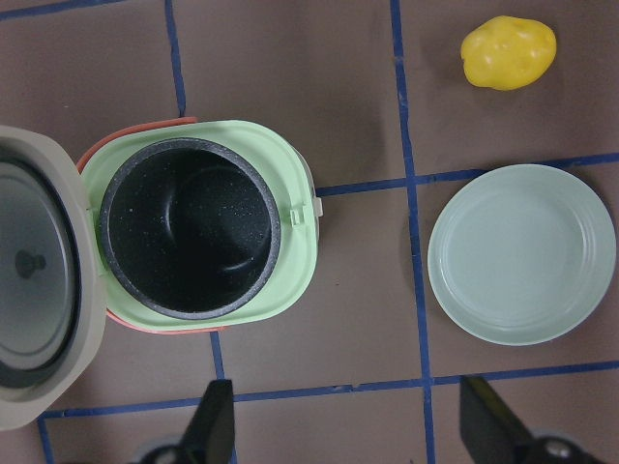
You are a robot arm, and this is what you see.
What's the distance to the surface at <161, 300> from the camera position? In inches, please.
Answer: Approx. 14.5 inches
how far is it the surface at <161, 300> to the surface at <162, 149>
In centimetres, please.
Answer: Approx. 12.3 centimetres
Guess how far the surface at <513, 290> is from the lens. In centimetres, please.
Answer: Approx. 50.7 centimetres
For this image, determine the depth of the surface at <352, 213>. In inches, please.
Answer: Approx. 20.1 inches
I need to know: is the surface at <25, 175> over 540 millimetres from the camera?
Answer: No
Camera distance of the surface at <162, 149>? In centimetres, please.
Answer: Approx. 33.7 centimetres
